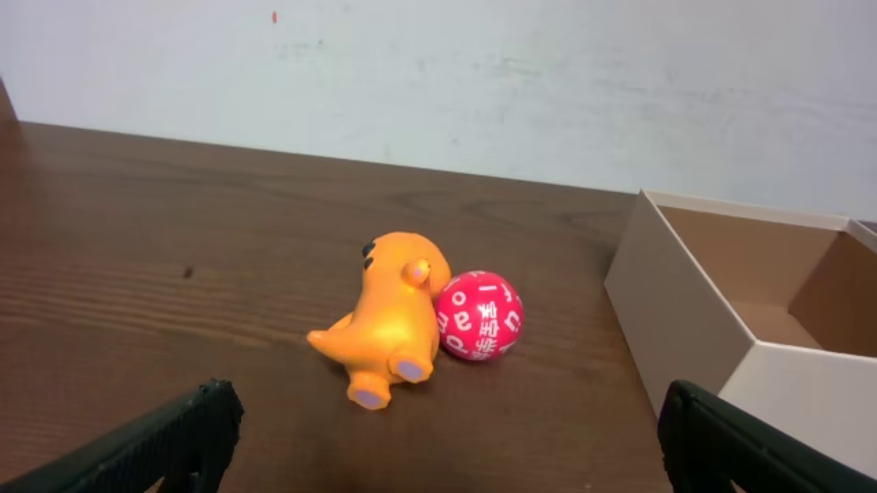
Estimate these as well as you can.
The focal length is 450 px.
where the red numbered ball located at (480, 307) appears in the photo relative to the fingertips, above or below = above
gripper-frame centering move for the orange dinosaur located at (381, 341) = left by 3.4 cm, then down by 8.7 cm
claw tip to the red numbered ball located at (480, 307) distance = 19.8 cm
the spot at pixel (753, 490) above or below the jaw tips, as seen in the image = below
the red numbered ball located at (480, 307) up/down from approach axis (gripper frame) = down by 9.1 cm
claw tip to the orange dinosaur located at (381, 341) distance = 16.3 cm
